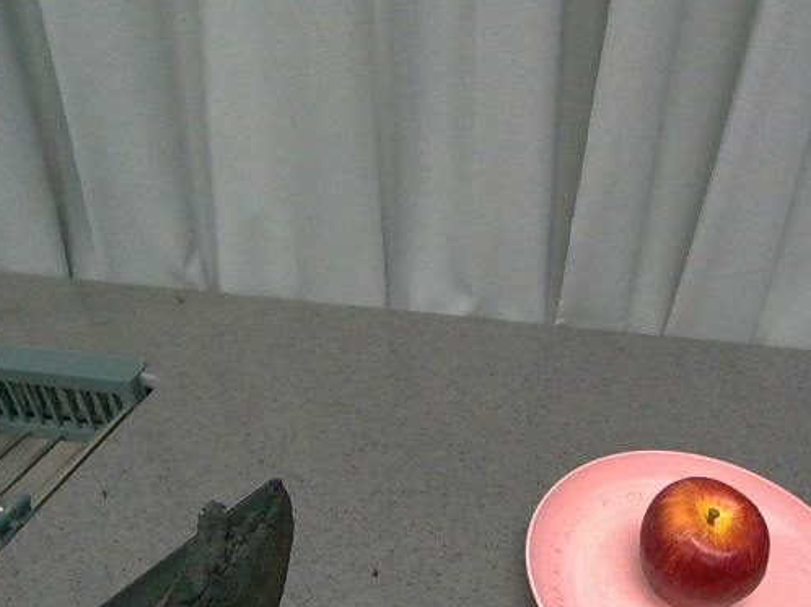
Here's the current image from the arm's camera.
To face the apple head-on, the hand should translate 4.4 inches right and 8.0 inches down.
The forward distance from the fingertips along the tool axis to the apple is 8.4 inches.
